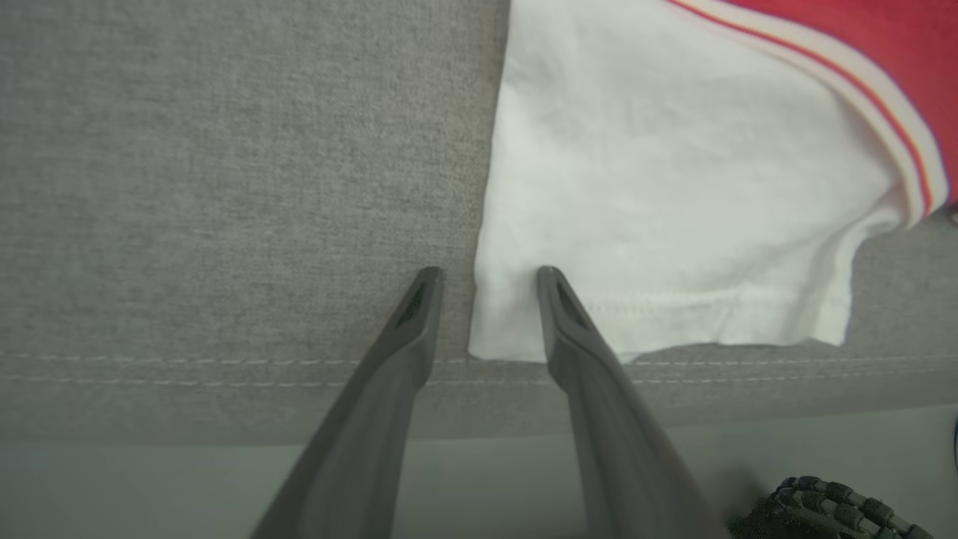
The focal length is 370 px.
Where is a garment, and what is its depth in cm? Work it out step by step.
Pixel: (697, 180)
Edges: (705, 341), (720, 28)
Size in pixels = sqrt((720 - 705)^2 + (341 - 28)^2) = 313 px
True size ≈ 9.0 cm
Distance from the camera = focal length * true size / size in pixels = 370 * 9.0 / 313 = 10.6 cm
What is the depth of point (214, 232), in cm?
8.8
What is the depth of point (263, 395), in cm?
9.2
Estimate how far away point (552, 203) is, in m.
0.10
